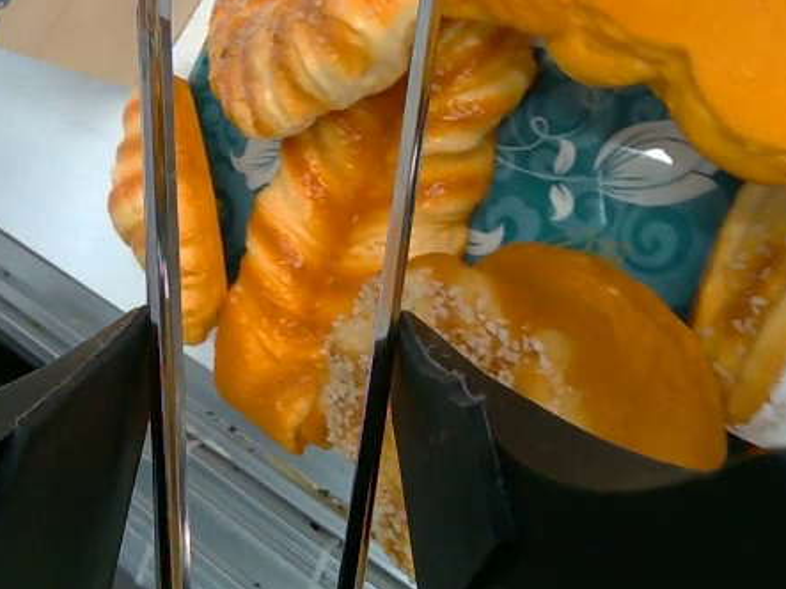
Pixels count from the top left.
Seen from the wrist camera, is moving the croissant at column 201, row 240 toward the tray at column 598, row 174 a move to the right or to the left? right
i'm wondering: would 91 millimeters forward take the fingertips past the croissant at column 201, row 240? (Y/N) N
